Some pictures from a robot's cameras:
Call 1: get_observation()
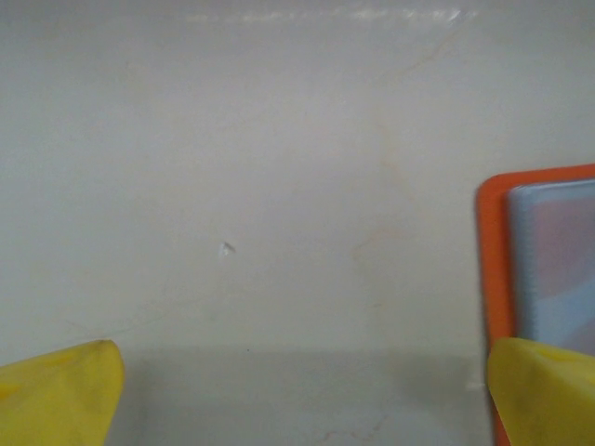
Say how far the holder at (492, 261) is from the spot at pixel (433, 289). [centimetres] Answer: 2.0 cm
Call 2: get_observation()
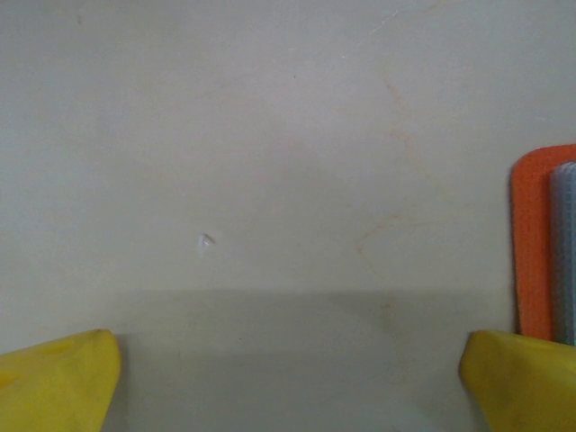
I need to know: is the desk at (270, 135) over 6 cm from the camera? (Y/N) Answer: Y
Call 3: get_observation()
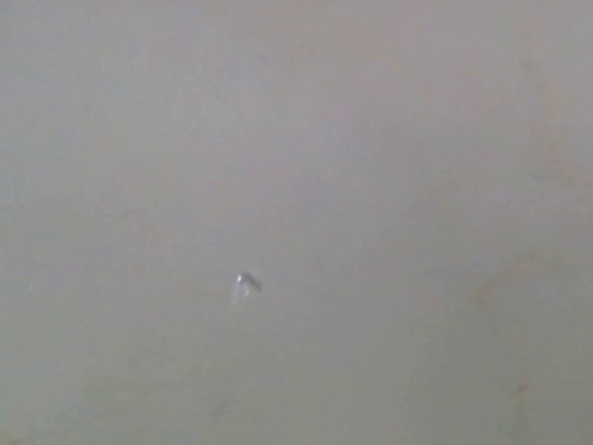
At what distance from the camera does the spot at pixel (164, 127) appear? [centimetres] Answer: 12.9 cm
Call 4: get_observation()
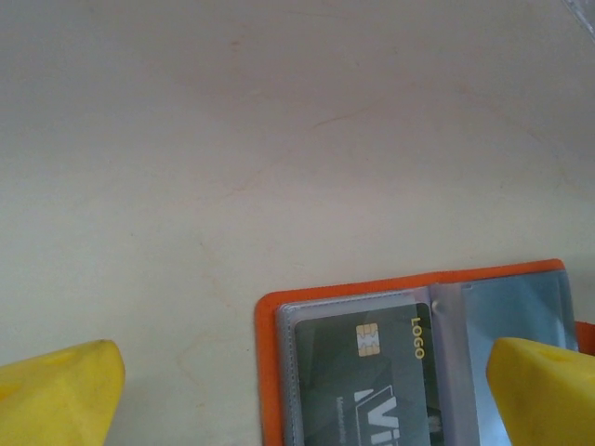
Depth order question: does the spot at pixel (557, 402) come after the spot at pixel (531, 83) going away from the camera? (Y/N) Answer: N
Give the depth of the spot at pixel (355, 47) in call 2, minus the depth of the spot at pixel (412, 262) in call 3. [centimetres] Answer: -4.0 cm
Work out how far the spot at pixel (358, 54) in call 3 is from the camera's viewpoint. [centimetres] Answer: 12.5 cm
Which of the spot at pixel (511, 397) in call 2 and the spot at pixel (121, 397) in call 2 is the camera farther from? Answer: The spot at pixel (121, 397) in call 2
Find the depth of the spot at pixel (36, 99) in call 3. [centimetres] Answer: 13.1 cm
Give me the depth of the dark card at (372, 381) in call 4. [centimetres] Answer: 13.1 cm
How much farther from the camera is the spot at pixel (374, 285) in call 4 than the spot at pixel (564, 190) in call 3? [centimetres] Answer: 2.4 cm
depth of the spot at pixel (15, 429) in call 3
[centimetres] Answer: 13.3 cm
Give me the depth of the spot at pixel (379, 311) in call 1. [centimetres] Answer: 11.3 cm
